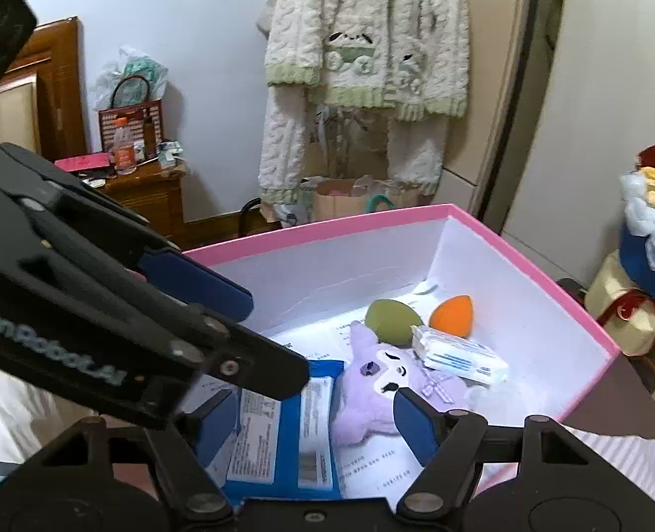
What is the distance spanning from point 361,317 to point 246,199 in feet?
4.45

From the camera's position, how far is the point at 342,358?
1.002 feet

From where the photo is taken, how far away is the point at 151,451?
2.75 inches

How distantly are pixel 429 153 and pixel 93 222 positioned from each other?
110.1 centimetres

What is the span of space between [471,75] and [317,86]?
1.583ft

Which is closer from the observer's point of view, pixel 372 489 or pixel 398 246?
pixel 372 489

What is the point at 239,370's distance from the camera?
0.10 meters

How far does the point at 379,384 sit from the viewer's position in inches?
9.62

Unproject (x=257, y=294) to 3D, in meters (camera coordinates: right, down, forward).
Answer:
(-0.053, 0.021, 0.275)

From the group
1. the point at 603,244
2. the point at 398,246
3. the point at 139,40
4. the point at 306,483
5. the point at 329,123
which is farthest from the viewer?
the point at 329,123

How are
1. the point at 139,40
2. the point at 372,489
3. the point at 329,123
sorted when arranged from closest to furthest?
the point at 372,489 → the point at 139,40 → the point at 329,123

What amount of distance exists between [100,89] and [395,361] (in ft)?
4.16

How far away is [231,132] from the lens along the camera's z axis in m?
1.37

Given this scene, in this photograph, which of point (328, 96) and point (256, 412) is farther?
point (328, 96)

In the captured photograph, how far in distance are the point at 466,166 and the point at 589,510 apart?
115.5 centimetres

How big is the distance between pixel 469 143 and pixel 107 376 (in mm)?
1156

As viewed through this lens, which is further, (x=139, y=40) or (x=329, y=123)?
(x=329, y=123)

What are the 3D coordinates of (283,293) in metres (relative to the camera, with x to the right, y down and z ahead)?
(-0.034, 0.021, 0.289)

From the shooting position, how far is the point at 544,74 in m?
0.89

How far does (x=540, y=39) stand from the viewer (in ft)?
2.65

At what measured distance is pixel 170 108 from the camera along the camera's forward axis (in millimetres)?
1186

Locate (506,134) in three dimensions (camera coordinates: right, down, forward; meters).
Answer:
(0.345, -0.264, 0.628)

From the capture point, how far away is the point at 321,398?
247 mm
